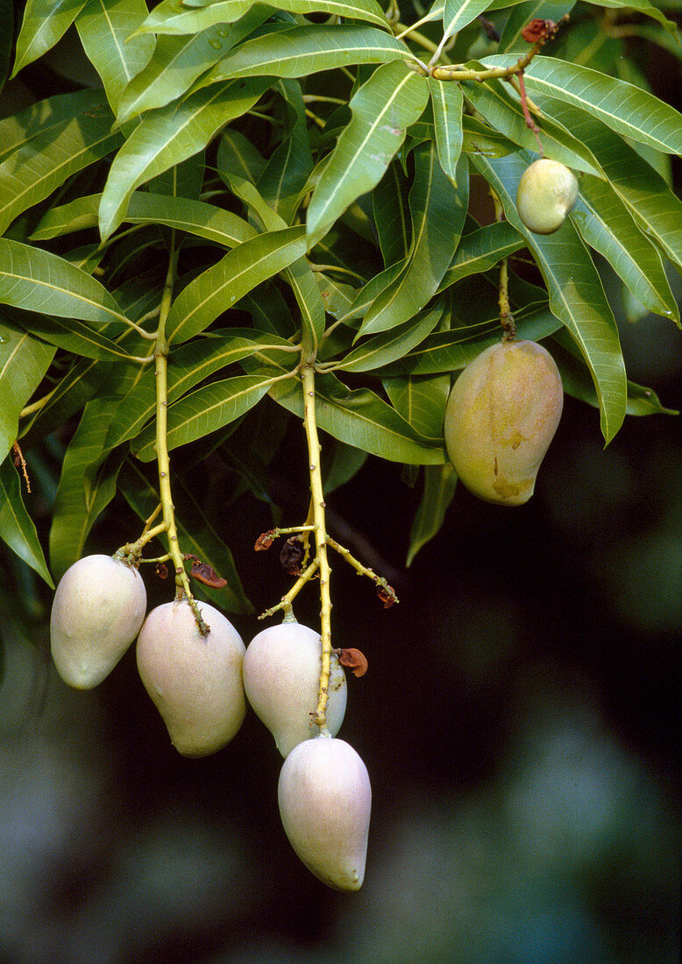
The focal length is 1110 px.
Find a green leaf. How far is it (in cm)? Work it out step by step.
Pixel: (572, 293)
Endpoints: (506, 157), (621, 423)
Size in pixels = √((621 − 506)² + (423 − 157)²) = 290 px
True size ≈ 20.3 cm
Depth = focal length × true size ÷ size in pixels = 1110 × 20.3 ÷ 290 = 77.7 cm
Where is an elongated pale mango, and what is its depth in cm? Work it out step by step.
Pixel: (502, 421)
Endpoints: (486, 499), (522, 341)
Size in pixels = √((522 − 486)² + (499 − 341)²) = 162 px
True size ≈ 11.7 cm
Depth = focal length × true size ÷ size in pixels = 1110 × 11.7 ÷ 162 = 80.2 cm
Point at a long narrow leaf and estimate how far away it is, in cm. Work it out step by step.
Pixel: (308, 51)
Endpoints: (198, 82), (404, 46)
Size in pixels = √((404 − 198)² + (82 − 46)²) = 209 px
True size ≈ 13.6 cm
Depth = focal length × true size ÷ size in pixels = 1110 × 13.6 ÷ 209 = 72.2 cm
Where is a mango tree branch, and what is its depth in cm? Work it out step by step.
Pixel: (163, 442)
Endpoints: (172, 233), (203, 635)
Size in pixels = √((203 − 172)² + (635 − 233)²) = 403 px
True size ≈ 27.5 cm
Depth = focal length × true size ÷ size in pixels = 1110 × 27.5 ÷ 403 = 75.7 cm
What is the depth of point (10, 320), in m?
0.805
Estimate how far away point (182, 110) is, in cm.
71.3
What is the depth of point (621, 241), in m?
0.768
